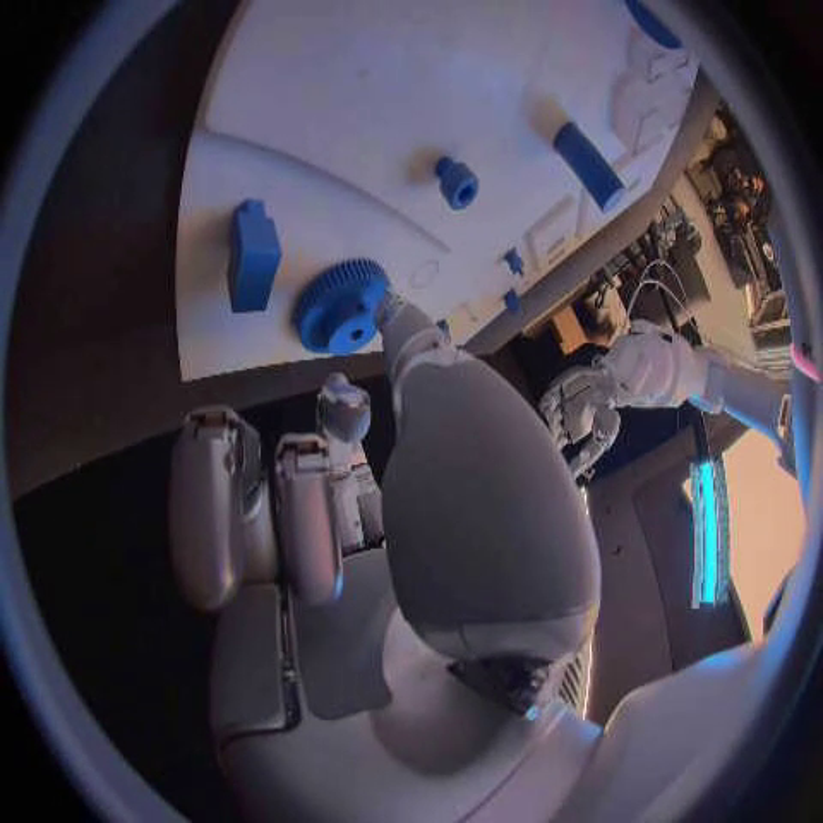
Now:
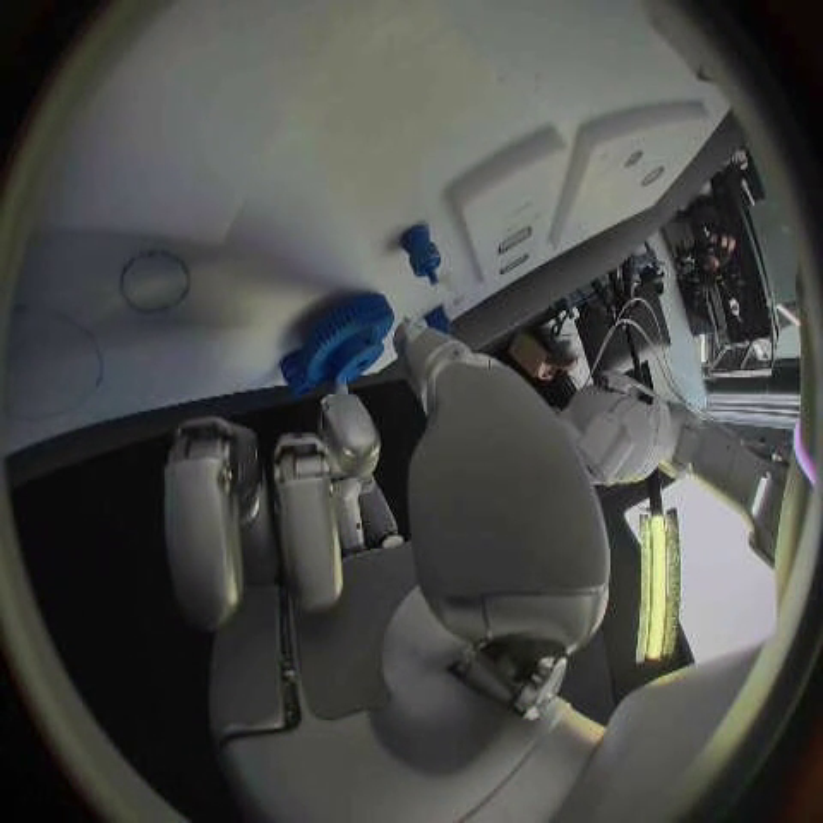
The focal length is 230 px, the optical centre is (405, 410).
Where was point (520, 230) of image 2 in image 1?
[559, 240]
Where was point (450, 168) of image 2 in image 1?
[529, 226]
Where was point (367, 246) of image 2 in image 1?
[494, 260]
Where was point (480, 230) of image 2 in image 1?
[540, 246]
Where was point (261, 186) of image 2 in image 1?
[476, 241]
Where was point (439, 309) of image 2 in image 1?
[512, 290]
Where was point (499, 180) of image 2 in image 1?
[549, 225]
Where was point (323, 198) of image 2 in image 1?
[489, 244]
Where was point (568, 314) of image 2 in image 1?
[609, 285]
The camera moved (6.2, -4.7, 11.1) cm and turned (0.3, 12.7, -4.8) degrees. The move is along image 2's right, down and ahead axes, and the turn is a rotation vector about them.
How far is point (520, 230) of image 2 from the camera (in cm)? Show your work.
In image 1: (559, 240)
Lens distortion: too large to triangulate
Depth by eye ≈ 11.1 cm
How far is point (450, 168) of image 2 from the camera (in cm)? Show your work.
In image 1: (529, 226)
Lens distortion: too large to triangulate
Depth by eye ≈ 6.4 cm
